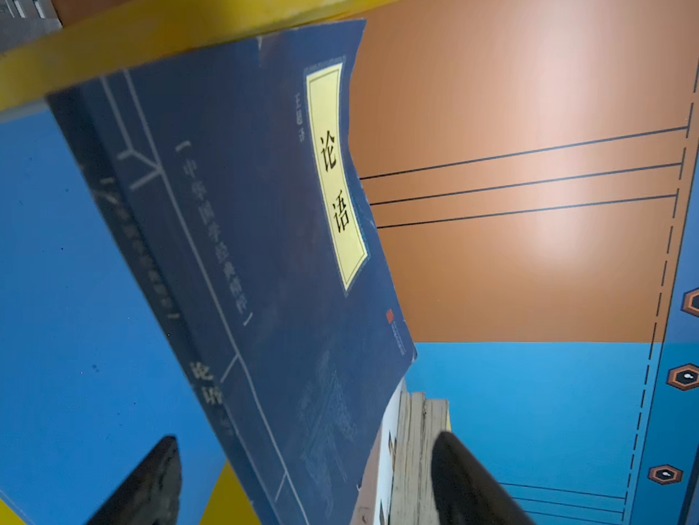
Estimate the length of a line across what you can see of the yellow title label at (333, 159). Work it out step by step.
True span ≈ 9.0 cm
Endpoints: (322, 68), (350, 283)
Span in the image = √((350 − 322)² + (283 − 68)²) = 217 px
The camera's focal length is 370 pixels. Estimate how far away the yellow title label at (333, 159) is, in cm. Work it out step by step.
Depth = focal length × true span ÷ span in the image = 370 × 9.0 ÷ 217 = 15.3 cm
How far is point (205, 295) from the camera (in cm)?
8.8
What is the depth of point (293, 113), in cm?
12.8
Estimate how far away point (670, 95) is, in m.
0.391
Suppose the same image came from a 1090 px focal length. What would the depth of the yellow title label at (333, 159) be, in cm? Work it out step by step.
Depth = focal length × true span ÷ span in the image = 1090 × 9.0 ÷ 217 = 45.2 cm
